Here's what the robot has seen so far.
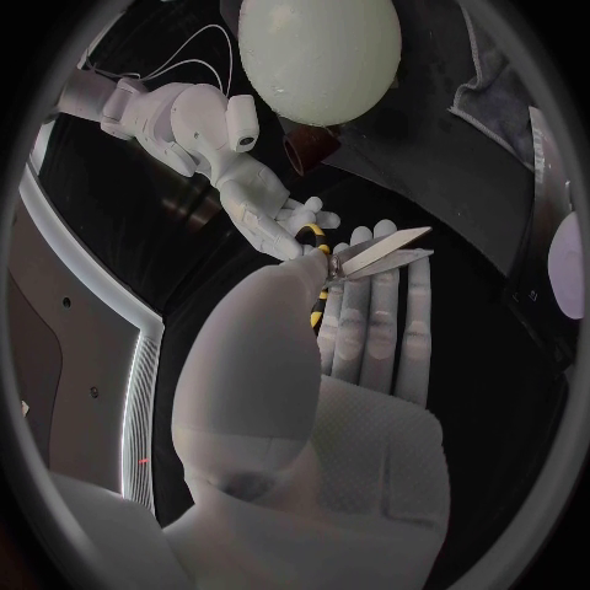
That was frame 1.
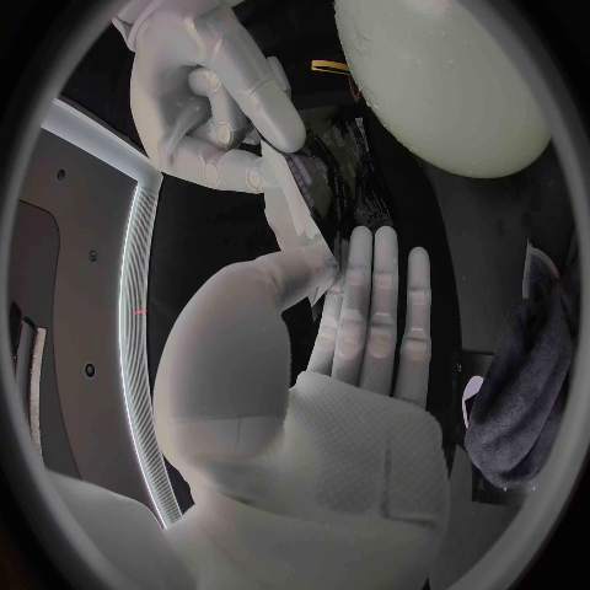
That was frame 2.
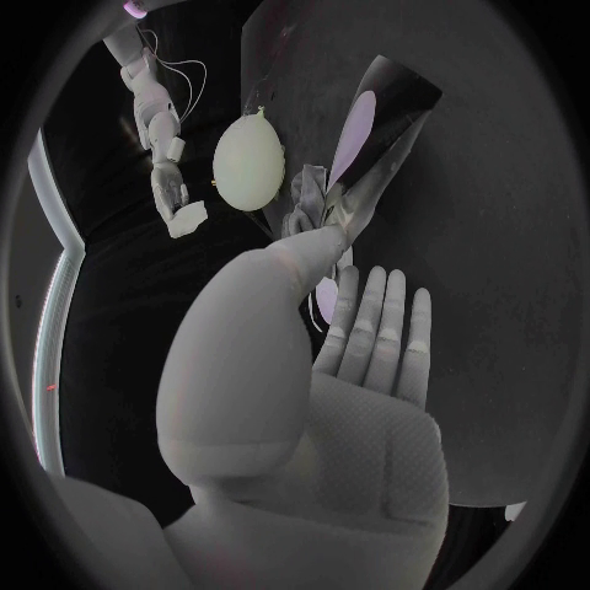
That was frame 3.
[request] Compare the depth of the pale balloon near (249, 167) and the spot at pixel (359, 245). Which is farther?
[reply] pale balloon near (249, 167)
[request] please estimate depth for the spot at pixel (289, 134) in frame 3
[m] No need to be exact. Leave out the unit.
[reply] 0.29
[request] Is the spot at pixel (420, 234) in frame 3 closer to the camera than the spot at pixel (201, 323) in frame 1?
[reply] yes
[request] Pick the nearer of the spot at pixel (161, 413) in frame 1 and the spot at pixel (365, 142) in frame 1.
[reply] spot at pixel (365, 142) in frame 1
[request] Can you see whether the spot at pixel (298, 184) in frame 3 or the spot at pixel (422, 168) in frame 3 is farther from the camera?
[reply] spot at pixel (298, 184) in frame 3
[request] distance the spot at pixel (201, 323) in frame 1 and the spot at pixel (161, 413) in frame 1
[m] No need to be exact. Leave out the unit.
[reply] 0.56
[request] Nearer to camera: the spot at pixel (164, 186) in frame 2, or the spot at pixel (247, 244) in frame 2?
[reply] spot at pixel (247, 244) in frame 2
